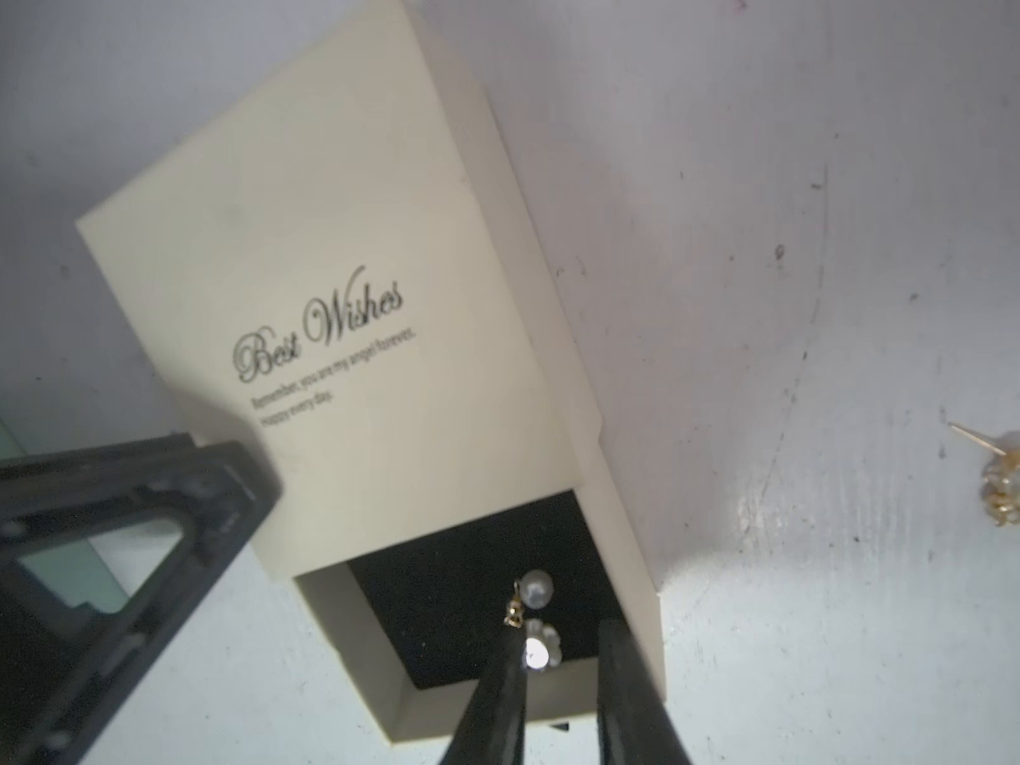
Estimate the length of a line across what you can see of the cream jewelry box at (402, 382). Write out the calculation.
Real size ≈ 14.7 cm
Edge pixels: (244, 98), (585, 713)
Apparent size = √((585 − 244)² + (713 − 98)²) = 703 px
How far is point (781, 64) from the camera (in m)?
0.083
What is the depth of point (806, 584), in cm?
10.8
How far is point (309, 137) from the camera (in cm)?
7.4
